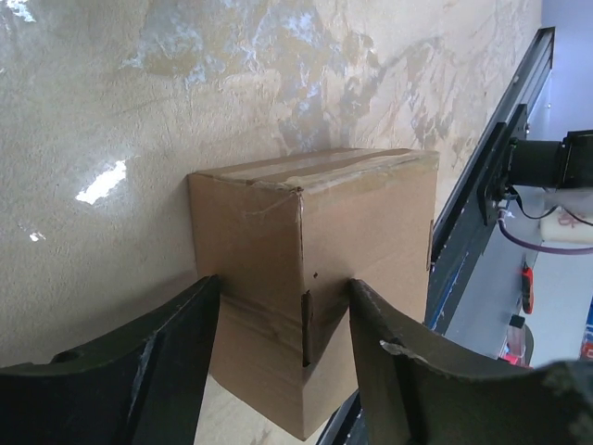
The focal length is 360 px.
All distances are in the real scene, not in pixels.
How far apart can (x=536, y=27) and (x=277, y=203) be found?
2.098 feet

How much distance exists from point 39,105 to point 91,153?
1.9 centimetres

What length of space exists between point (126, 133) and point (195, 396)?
9.2 centimetres

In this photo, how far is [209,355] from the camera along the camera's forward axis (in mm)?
129

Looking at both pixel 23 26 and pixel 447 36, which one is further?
pixel 447 36

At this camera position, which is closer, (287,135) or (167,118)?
(167,118)

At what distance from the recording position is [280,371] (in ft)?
0.447

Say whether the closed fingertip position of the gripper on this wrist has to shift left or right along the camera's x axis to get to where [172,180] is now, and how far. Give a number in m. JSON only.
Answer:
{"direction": "left", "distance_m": 0.043}

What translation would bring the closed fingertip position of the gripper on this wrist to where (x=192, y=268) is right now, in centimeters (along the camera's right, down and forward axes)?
(-4.0, -0.6, 1.0)

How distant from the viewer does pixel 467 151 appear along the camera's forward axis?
0.412 meters

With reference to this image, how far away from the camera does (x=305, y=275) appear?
120 mm

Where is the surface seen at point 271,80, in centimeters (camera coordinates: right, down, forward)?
(-1.5, -7.0, 17.3)

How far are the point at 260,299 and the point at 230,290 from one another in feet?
0.057

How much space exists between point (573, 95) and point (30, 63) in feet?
2.744

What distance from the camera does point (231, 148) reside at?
6.37 inches

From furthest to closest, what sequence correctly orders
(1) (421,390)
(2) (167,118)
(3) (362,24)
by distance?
(3) (362,24) > (2) (167,118) > (1) (421,390)

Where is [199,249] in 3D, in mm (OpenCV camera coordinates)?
(-44, 10, 153)

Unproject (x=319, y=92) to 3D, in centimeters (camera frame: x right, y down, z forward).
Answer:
(0.9, -7.4, 20.0)

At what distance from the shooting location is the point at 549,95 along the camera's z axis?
0.686m

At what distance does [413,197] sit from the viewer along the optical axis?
172mm

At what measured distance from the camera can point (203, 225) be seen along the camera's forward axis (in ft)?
0.482

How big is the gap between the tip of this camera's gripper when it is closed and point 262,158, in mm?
65

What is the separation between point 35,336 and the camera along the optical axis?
0.383 feet

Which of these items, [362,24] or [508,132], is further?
[508,132]

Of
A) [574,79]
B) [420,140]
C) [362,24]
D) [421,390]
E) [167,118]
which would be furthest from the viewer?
[574,79]

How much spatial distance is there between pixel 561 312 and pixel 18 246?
2660 millimetres

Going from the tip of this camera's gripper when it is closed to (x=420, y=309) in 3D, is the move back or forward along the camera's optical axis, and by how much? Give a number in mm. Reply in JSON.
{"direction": "forward", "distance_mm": 57}
